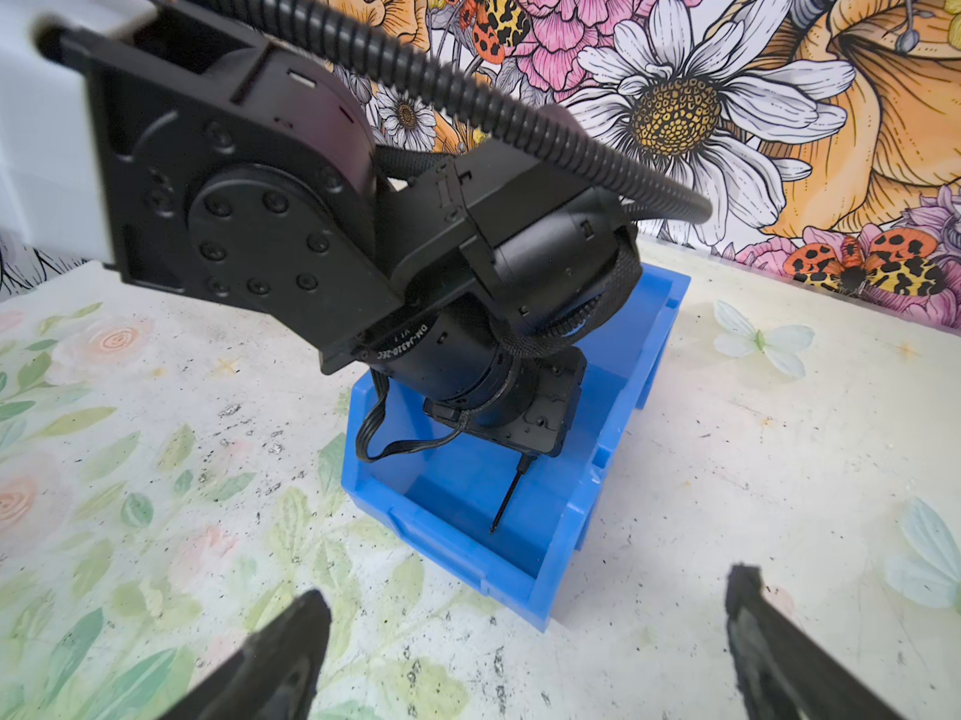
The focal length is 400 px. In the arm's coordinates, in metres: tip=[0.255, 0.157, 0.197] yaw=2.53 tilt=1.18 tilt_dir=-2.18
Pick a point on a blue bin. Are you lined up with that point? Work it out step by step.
Blue bin: pixel (432, 493)
Where the gripper would land if lowered vertically: (526, 695)
Error right in the picture: about -0.074 m
Error up in the picture: about 0.121 m
Picture right, in the arm's axes = (cos(yaw), sin(yaw)) = (cos(2.53), sin(2.53)) = (-0.819, 0.574)
Picture up, in the arm's axes = (-sin(yaw), cos(yaw)) = (-0.574, -0.819)
Move = error right * picture right + error up * picture up = -0.074 * (-0.819, 0.574) + 0.121 * (-0.574, -0.819) = (-0.009, -0.142) m
New position = tip + move = (0.255, 0.157) + (-0.009, -0.142) = (0.246, 0.015) m
Length of the move = sqrt((-0.009)^2 + (-0.142)^2) = 0.142 m
Lined up (within 0.02 m)? 0.142 >= 0.02, so no
